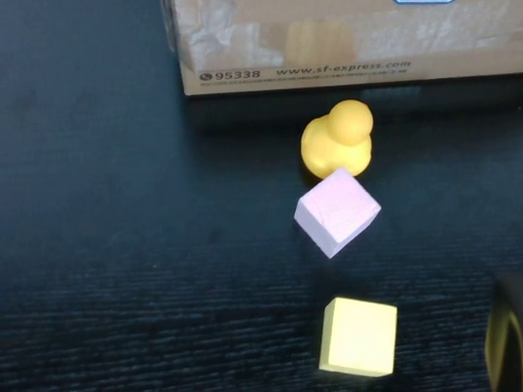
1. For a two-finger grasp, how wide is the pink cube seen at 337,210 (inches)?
1.9 in
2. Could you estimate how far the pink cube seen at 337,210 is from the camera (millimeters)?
355 mm
